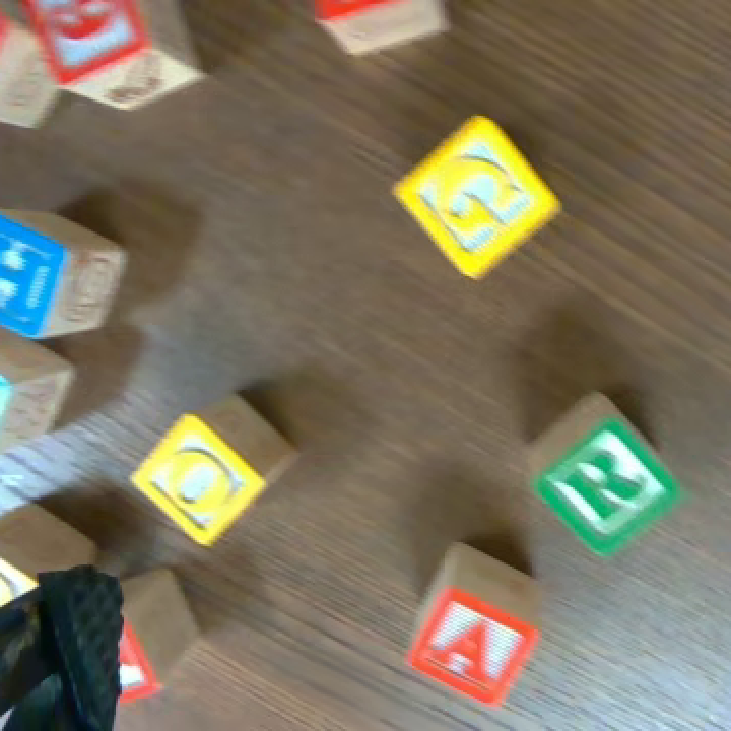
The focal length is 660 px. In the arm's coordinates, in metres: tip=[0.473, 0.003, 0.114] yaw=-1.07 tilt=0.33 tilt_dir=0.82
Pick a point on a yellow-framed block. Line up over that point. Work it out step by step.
Yellow-framed block: pixel (478, 200)
Spot straight below the gripper: (482, 419)
Error right in the picture ~ 0.000 m
Error up in the picture ~ 0.066 m
Picture right, in the arm's axes = (cos(yaw), sin(yaw)) = (cos(-1.07), sin(-1.07)) = (0.480, -0.877)
Picture up, in the arm's axes = (-sin(yaw), cos(yaw)) = (0.877, 0.480)
Move = error right * picture right + error up * picture up = 0.000 * (0.480, -0.877) + 0.066 * (0.877, 0.480) = (0.058, 0.032) m
New position = tip + move = (0.473, 0.003) + (0.058, 0.032) = (0.531, 0.035) m
Distance to move = sqrt(0.058**2 + 0.032**2) = 0.066 m
Lined up already (within 0.02 m)? 0.066 >= 0.02, so no
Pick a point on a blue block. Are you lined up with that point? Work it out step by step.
Blue block: pixel (13, 260)
Spot straight below the gripper: (482, 419)
Error right in the picture ~ -0.136 m
Error up in the picture ~ 0.049 m
Picture right, in the arm's axes = (cos(yaw), sin(yaw)) = (cos(-1.07), sin(-1.07)) = (0.480, -0.877)
Picture up, in the arm's axes = (-sin(yaw), cos(yaw)) = (0.877, 0.480)
Move = error right * picture right + error up * picture up = -0.136 * (0.480, -0.877) + 0.049 * (0.877, 0.480) = (-0.022, 0.143) m
New position = tip + move = (0.473, 0.003) + (-0.022, 0.143) = (0.451, 0.146) m
Distance to move = sqrt((-0.022)**2 + 0.143**2) = 0.145 m
Lined up (within 0.02 m)? 0.145 >= 0.02, so no
